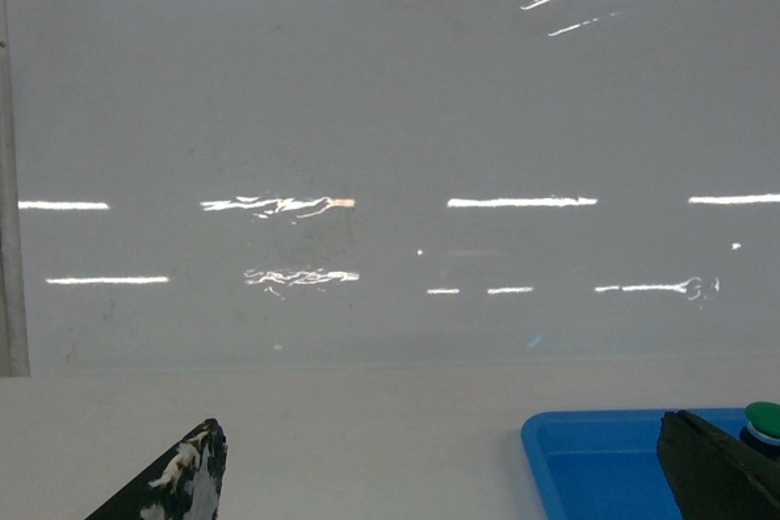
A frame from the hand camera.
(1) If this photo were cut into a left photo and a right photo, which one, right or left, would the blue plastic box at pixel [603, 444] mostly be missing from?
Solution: left
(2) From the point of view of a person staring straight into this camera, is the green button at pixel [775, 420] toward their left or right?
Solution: left
